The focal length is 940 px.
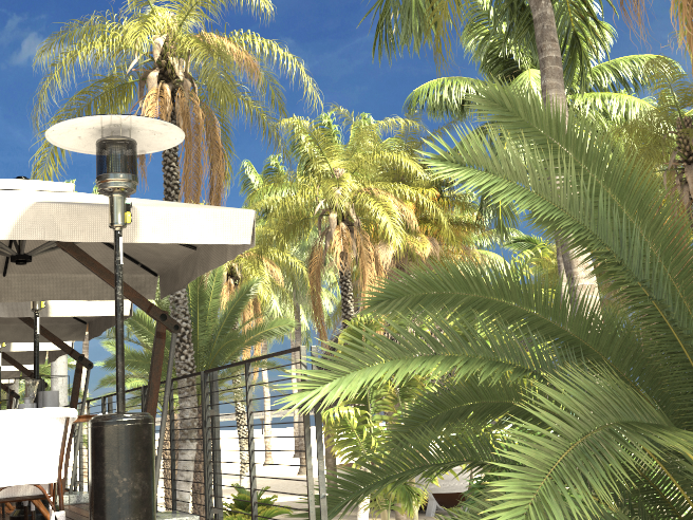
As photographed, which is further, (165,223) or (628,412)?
(165,223)

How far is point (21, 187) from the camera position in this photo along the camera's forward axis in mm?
5909

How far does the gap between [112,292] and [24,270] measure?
0.70m

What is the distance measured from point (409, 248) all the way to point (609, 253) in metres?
18.7

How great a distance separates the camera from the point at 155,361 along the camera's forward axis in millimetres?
6336

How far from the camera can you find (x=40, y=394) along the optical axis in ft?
19.4

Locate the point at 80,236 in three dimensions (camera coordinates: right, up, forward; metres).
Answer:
(-1.45, 0.13, 5.12)

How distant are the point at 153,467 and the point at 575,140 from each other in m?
2.98

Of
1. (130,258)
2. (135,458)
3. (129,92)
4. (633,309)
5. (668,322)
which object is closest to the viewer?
(135,458)

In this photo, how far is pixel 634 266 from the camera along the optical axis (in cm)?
472

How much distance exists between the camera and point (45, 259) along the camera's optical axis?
7.11 metres

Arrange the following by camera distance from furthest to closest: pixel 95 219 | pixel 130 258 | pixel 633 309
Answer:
pixel 130 258, pixel 633 309, pixel 95 219

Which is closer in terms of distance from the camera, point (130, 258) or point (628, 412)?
point (628, 412)

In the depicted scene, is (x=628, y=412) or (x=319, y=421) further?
(x=319, y=421)

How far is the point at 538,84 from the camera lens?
2639 centimetres

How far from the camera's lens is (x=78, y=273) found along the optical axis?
740 centimetres

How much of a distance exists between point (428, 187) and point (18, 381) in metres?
15.2

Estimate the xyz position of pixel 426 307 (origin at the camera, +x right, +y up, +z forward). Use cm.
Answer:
(50, -30, 592)

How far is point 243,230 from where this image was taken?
18.1 ft

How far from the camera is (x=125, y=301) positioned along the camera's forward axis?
336 inches

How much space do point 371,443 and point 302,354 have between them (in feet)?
31.8

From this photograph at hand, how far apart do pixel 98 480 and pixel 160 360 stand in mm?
1965

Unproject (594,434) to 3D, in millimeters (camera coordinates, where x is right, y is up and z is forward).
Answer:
(920, -648, 3500)
